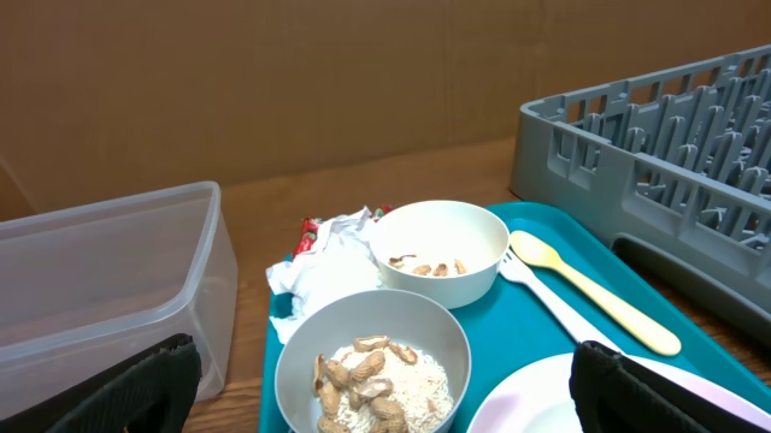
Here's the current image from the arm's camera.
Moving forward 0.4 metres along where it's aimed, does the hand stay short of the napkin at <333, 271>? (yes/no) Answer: no
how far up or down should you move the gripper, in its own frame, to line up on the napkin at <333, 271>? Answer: Down by 0.109 metres.
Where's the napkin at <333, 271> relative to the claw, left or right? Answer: Left.
